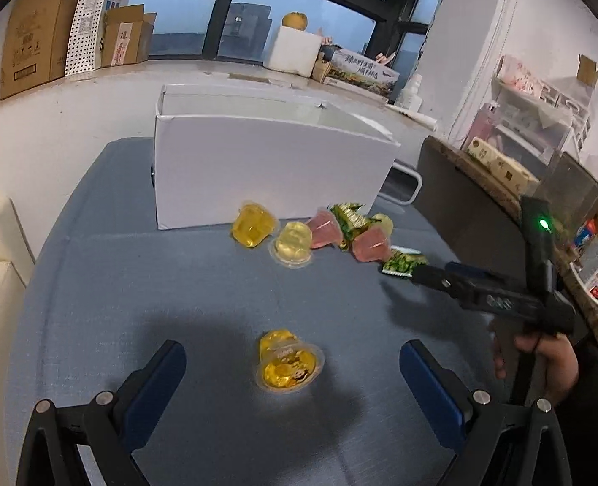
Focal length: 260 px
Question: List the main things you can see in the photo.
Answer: Jelly cups, green snack packets, a white box, a table, cardboard boxes, grippers, a hand

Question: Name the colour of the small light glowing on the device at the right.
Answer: Green

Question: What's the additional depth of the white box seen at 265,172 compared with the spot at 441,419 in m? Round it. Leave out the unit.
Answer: 0.19

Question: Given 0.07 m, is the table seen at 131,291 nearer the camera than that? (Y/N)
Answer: N

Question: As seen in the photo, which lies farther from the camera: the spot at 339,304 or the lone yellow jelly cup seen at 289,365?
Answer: spot at 339,304

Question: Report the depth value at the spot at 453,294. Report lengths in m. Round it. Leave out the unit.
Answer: 0.17

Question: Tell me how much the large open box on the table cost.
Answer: I can't tell its price from the photo.

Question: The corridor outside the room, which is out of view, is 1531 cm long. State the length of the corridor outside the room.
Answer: 1531 cm

